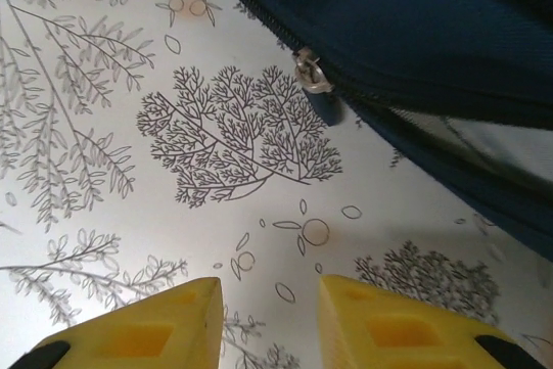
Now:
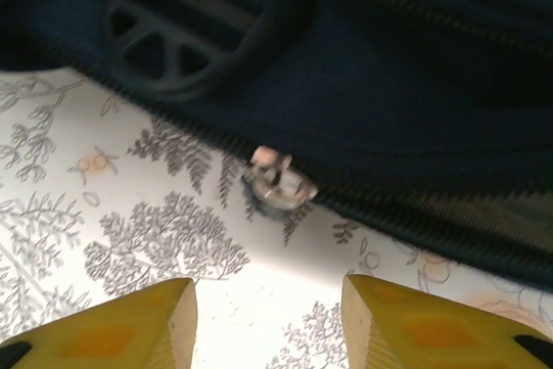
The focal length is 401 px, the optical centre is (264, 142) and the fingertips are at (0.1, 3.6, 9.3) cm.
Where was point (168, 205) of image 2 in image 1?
[263, 80]
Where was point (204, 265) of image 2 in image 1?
[285, 159]
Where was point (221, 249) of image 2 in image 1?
[312, 148]
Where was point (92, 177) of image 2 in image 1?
[183, 20]
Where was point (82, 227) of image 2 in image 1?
[149, 72]
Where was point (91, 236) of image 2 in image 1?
[156, 86]
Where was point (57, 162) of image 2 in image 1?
out of view
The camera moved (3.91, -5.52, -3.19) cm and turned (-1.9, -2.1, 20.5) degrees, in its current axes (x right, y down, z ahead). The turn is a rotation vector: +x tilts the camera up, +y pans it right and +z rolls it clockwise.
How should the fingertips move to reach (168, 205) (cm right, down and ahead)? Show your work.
Match in image 1: (263, 80)
Lens distortion: small
With the camera's turn undone = (263, 80) rotated by (1.9, 2.1, -20.5) degrees = (253, 68)
Disparity in y = 68 − 205 = -137 px
Pixels from centre = 68 − 142 = -74 px
Depth = (focal length × move down − pixels from centre × move ahead) / disparity = (401 × (-5.52) − (-74) × (-3.19)) / (-137) = (-2213.52 − 236.06) / (-137) = -2449.58 / (-137) = 17.9 cm
Right of the camera = (x − centre x) × depth / focal length = (168 − 264) × 17.9 / 401 = -4.3 cm
Down from the camera = (y − centre y) × depth / focal length = (205 − 142) × 17.9 / 401 = 2.8 cm
Offset = (right, down, depth) − fingertips = (-4.3, 2.8, 17.9) − (0.1, 3.6, 9.3) = (-4.4, -0.8, 8.6) cm
Between the fingers? no
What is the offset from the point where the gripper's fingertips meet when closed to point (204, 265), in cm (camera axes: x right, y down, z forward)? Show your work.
Match in image 1: (285, 159)
Lens distortion: small
With the camera's turn undone = (285, 159) rotated by (1.9, 2.1, -20.5) degrees = (302, 135)
Disparity in y = 135 − 265 = -130 px
Pixels from centre = 135 − 142 = -7 px
Depth = (focal length × move down − pixels from centre × move ahead) / disparity = (401 × (-5.52) − (-7) × (-3.19)) / (-130) = (-2213.52 − 22.33) / (-130) = -2235.85 / (-130) = 17.2 cm
Right of the camera = (x − centre x) × depth / focal length = (204 − 264) × 17.2 / 401 = -2.6 cm
Down from the camera = (y − centre y) × depth / focal length = (265 − 142) × 17.2 / 401 = 5.3 cm
Offset = (right, down, depth) − fingertips = (-2.6, 5.3, 17.2) − (0.1, 3.6, 9.3) = (-2.7, 1.7, 7.9) cm
Between the fingers? no
